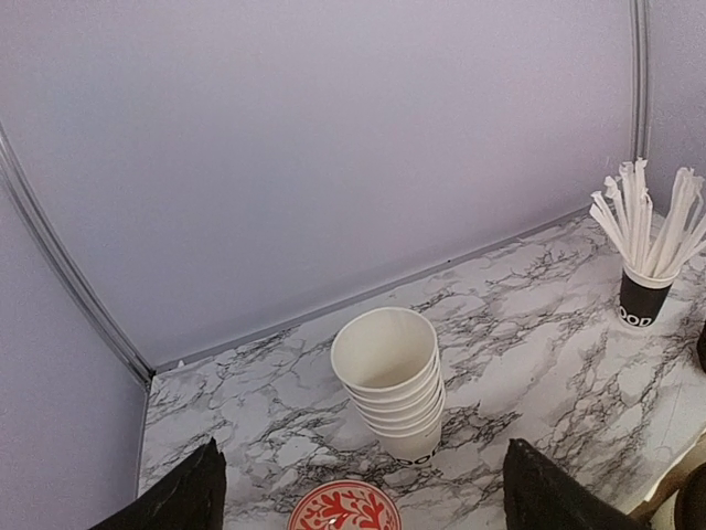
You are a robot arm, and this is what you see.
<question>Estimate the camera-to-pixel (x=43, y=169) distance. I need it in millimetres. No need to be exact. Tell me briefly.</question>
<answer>419 millimeters.</answer>
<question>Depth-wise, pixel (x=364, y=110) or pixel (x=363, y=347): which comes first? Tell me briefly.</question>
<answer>Pixel (x=363, y=347) sits closer.</answer>
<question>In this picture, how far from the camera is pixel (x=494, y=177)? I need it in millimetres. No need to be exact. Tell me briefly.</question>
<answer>638 millimeters or so.</answer>
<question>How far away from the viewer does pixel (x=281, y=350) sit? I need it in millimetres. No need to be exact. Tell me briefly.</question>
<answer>About 606 millimeters from the camera.</answer>
